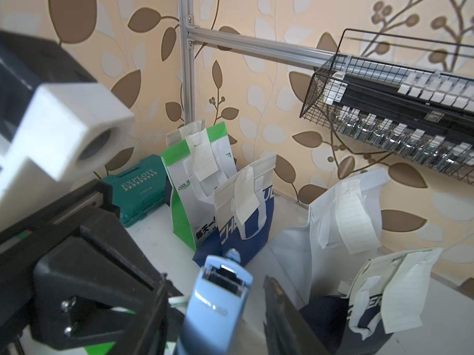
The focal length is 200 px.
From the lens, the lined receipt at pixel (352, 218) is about 42.7 cm away.
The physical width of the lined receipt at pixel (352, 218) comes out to 7.0 cm.
